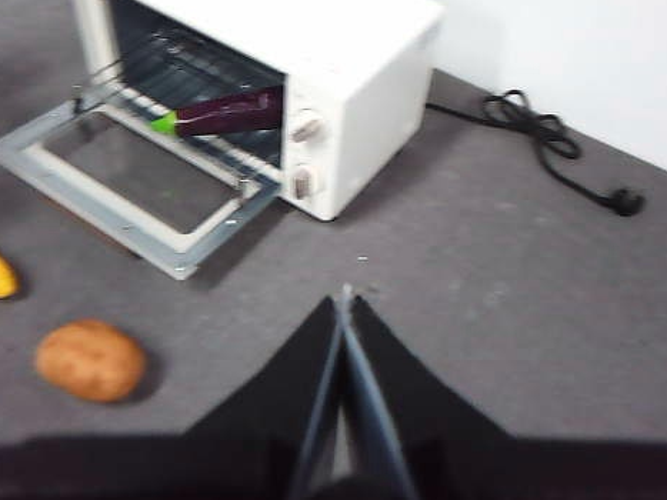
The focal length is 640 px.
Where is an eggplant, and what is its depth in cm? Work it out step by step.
Position in the image: (227, 109)
Opposite edges: (214, 99), (221, 135)
Size in the image = sqrt((221 - 214)^2 + (135 - 99)^2) = 37 px
Actual size: about 3.9 cm
Distance from the camera = focal length * actual size / size in the image = 640 * 3.9 / 37 = 67.5 cm
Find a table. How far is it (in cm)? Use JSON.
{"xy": [592, 303], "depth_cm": 70.6}
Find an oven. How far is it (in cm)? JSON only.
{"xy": [307, 5], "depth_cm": 68.0}
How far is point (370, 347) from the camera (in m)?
0.105
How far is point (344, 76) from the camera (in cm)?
60.2
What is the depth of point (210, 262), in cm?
69.1
